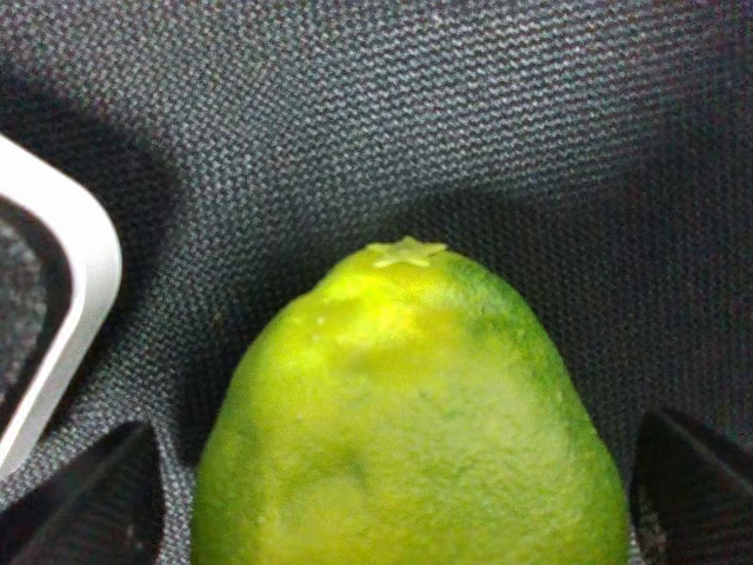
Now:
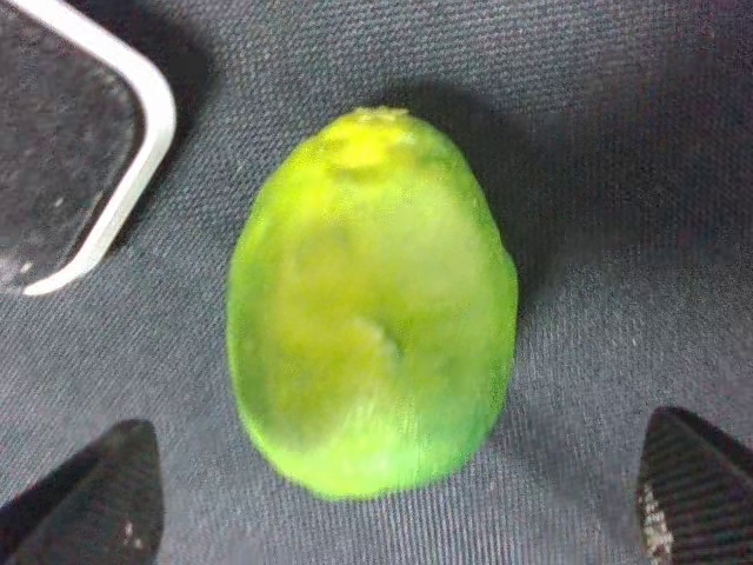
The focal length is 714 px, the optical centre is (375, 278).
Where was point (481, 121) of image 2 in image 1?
[543, 237]
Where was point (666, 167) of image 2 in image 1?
out of view
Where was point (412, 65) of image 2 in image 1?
[444, 167]
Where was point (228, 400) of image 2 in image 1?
out of view
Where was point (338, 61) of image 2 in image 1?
[344, 169]
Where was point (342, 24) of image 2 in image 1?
[348, 120]
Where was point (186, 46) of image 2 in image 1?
[136, 161]
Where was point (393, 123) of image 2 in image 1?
[426, 268]
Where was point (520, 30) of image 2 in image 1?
[590, 113]
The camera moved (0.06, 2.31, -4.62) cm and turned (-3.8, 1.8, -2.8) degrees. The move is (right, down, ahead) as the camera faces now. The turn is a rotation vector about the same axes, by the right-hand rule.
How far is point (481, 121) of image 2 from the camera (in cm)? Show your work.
In image 1: (543, 237)
Lens distortion: small
Without the rotation = (543, 237) rotated by (3.8, -1.8, 2.8) degrees = (523, 197)
Parallax in y = 197 − 121 = 76 px
Pixels from centre = 197 − 278 = -81 px
Depth = (focal length × move down − pixels from centre × move ahead) / parallax = (714 × 2.31 − (-81) × (-4.62)) / 76 = (1649.34 − 374.22) / 76 = 1275.12 / 76 = 16.8 cm
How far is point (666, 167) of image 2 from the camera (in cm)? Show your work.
In image 1: out of view, so can't triangulate
Depth by eye ≈ 17.6 cm
